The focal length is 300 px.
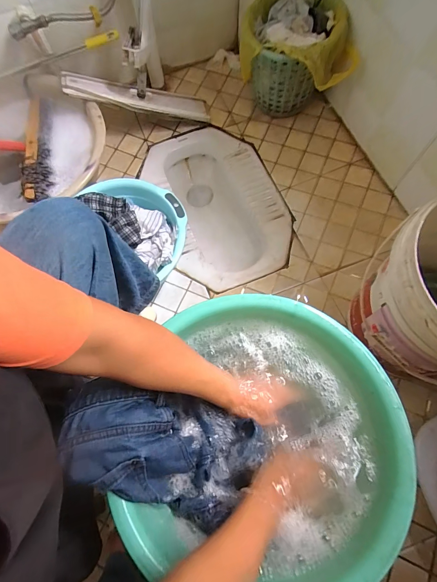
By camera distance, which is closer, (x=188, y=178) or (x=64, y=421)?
(x=64, y=421)

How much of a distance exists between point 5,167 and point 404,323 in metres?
1.07

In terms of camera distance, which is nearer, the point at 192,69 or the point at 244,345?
the point at 244,345

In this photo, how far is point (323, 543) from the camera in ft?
1.15

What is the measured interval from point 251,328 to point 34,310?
300 millimetres

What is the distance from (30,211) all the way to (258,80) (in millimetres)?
834

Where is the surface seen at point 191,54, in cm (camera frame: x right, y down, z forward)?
(-10.3, -87.1, 115.7)

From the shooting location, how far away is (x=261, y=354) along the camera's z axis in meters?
0.44

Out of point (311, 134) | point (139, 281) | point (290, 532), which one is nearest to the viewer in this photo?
point (290, 532)

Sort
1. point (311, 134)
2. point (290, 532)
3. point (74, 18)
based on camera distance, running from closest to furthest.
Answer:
point (290, 532)
point (74, 18)
point (311, 134)

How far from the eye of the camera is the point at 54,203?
1.240ft

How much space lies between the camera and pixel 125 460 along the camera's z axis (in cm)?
33.0

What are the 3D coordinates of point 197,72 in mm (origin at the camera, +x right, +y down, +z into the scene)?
(-78, -787, 1133)

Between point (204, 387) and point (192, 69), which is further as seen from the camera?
point (192, 69)

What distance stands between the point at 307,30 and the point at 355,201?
1.636ft

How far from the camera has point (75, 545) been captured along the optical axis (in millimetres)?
391

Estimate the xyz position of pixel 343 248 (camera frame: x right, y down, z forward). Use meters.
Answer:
(0.348, -0.116, 0.874)

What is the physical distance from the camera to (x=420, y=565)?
0.61 metres

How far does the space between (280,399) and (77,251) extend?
13.08 inches

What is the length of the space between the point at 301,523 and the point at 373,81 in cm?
111.5

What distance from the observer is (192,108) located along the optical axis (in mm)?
995

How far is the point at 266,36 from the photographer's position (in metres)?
0.89

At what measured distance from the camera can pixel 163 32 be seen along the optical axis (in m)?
1.04
